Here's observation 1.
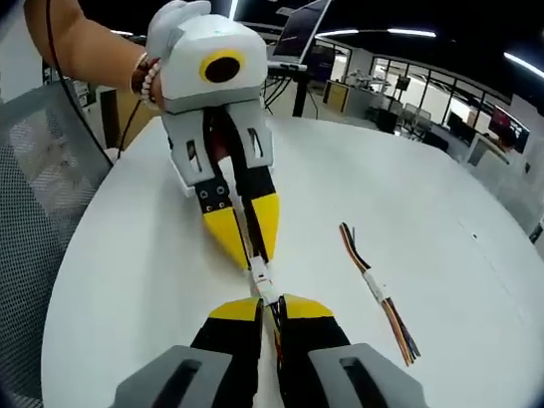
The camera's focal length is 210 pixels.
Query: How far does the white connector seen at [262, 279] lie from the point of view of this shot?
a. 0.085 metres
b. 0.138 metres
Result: b. 0.138 metres
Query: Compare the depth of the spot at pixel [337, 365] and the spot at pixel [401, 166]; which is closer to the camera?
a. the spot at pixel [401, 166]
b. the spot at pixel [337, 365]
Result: b. the spot at pixel [337, 365]
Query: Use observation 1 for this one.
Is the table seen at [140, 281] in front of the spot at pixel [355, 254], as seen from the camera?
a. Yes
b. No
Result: a. Yes
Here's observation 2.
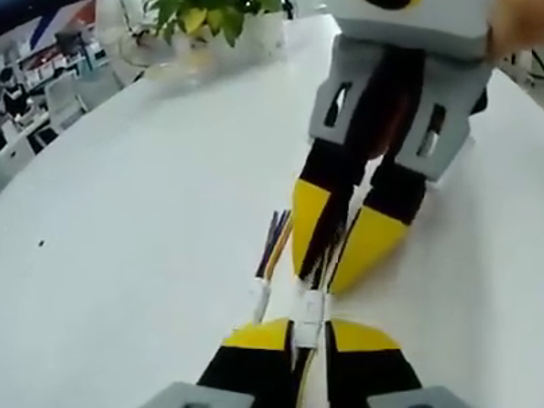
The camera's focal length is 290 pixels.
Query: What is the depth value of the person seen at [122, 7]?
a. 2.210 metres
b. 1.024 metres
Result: b. 1.024 metres
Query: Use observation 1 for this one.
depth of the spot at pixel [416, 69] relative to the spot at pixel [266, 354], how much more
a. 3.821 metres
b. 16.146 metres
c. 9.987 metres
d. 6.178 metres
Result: a. 3.821 metres
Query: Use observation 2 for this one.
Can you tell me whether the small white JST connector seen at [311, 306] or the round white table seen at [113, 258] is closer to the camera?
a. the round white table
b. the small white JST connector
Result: b. the small white JST connector
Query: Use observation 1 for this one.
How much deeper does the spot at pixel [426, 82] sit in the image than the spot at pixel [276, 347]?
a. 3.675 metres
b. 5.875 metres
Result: a. 3.675 metres
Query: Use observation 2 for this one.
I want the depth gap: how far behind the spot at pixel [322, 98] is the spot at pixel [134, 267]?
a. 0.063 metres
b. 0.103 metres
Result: a. 0.063 metres
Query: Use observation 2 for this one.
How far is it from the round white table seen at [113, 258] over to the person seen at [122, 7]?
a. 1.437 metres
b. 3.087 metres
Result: a. 1.437 metres
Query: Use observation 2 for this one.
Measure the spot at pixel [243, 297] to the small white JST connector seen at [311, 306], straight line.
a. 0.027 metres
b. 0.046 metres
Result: b. 0.046 metres
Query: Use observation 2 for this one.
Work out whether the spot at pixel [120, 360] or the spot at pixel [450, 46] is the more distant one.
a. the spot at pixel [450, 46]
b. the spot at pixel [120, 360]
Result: b. the spot at pixel [120, 360]
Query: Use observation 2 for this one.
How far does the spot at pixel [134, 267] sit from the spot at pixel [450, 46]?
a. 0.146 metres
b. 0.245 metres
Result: b. 0.245 metres
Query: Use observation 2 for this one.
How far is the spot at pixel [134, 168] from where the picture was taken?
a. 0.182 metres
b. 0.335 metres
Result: b. 0.335 metres
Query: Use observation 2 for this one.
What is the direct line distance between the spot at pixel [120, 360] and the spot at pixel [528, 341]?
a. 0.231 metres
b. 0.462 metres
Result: a. 0.231 metres
